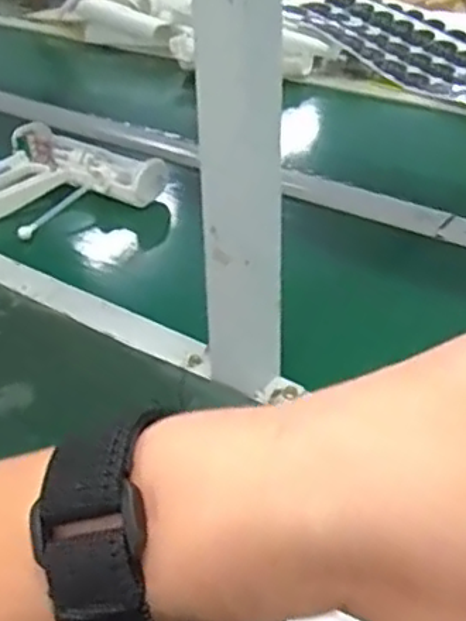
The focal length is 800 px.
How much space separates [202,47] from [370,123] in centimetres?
86.5

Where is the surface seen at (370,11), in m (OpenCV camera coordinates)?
(0.242, -0.528, 1.446)

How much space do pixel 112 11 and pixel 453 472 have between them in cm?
155.2

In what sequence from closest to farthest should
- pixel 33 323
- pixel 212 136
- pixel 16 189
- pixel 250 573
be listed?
pixel 250 573, pixel 212 136, pixel 33 323, pixel 16 189

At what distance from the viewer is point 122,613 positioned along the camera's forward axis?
6.03 inches

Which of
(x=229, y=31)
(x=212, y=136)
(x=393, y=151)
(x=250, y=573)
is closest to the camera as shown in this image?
(x=250, y=573)

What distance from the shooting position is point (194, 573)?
152 millimetres

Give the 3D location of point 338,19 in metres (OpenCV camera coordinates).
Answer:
(0.180, -0.504, 1.410)

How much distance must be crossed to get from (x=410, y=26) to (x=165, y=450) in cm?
137.6

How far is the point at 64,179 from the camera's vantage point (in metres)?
0.964

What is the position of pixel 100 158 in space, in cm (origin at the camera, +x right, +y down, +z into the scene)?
(-16.3, -18.7, 97.9)

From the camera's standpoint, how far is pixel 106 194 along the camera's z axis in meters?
0.934

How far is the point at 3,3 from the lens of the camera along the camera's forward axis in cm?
223.2

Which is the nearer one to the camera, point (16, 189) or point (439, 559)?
point (439, 559)

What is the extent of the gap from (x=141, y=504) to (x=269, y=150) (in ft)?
1.295

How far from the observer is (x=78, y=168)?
0.976 m

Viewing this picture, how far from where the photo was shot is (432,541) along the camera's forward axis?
0.133m

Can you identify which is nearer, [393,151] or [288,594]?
[288,594]

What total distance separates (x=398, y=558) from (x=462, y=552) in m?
0.010

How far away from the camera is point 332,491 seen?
141mm

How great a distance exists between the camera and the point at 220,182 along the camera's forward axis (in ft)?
1.766
